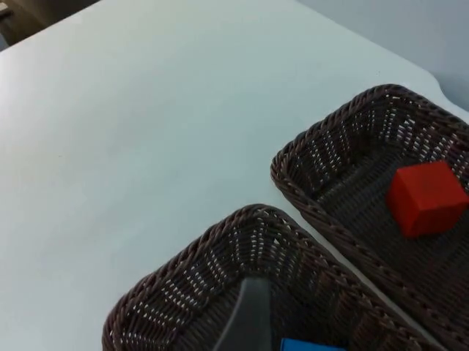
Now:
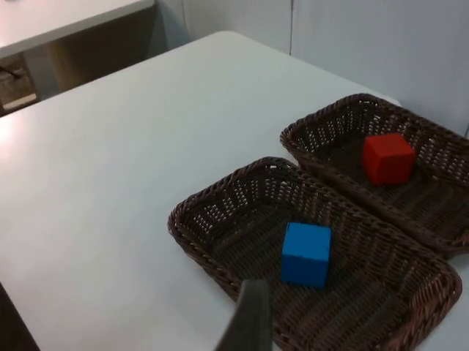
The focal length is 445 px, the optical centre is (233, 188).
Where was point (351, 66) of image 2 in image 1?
[371, 19]
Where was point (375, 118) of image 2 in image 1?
[407, 121]
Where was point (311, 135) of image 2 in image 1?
[316, 155]
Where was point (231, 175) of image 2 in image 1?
[200, 242]
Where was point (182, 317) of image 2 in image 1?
out of view
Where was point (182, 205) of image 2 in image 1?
[124, 301]
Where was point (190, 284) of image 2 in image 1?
out of view
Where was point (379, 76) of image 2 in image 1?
[410, 37]
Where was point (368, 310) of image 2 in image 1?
out of view
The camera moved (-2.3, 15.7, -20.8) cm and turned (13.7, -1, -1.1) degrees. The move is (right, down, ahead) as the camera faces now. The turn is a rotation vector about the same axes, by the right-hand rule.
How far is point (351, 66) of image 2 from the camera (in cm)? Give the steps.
In image 1: (371, 19)
Lens distortion: small
With the camera's turn undone = (371, 19) rotated by (-13.7, 1, 1.1) degrees = (373, 135)
Disparity in y = 135 - 66 = 69 px
Pixels from centre = 135 - 188 = -53 px
Depth = (focal length · move down - pixels from centre · move ahead) / disparity = (445 · 15.7 - (-53) · (-20.8)) / 69 = (6986.5 - 1102.4) / 69 = 5884.1 / 69 = 85.3 cm
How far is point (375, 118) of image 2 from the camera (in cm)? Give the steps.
In image 1: (407, 121)
Lens distortion: small
With the camera's turn undone = (407, 121) rotated by (-13.7, 1, 1.1) degrees = (415, 231)
Disparity in y = 231 - 118 = 113 px
Pixels from centre = 231 - 188 = 43 px
Depth = (focal length · move down - pixels from centre · move ahead) / disparity = (445 · 15.7 - 43 · (-20.8)) / 113 = (6986.5 - (-894.4)) / 113 = 7880.9 / 113 = 69.7 cm
